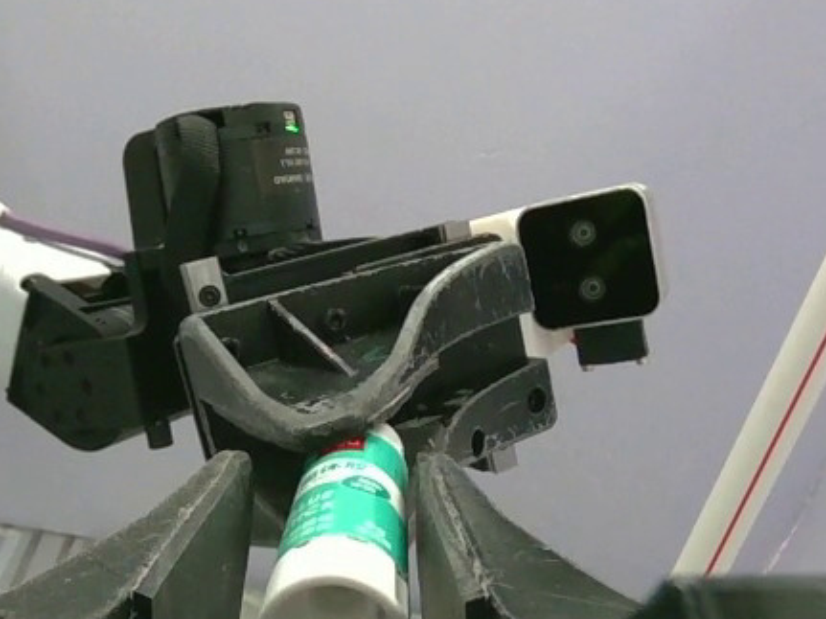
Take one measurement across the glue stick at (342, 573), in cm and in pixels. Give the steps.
Real size ≈ 1.6 cm
Opposite edges: (273, 573), (407, 573)
Size in pixels = 407 - 273 = 134 px
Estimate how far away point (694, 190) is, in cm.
74.0
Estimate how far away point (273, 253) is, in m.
0.294
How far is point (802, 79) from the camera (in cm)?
70.9
